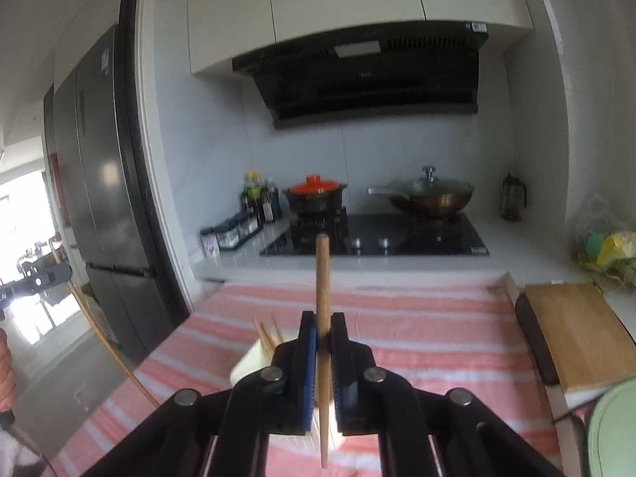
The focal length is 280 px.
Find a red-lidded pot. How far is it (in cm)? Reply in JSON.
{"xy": [315, 196], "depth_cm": 96.3}
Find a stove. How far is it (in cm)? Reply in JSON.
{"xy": [462, 237], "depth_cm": 84.9}
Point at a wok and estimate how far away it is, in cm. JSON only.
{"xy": [430, 196], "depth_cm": 78.7}
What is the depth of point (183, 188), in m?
0.901
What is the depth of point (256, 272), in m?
0.846
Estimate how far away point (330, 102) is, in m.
1.019
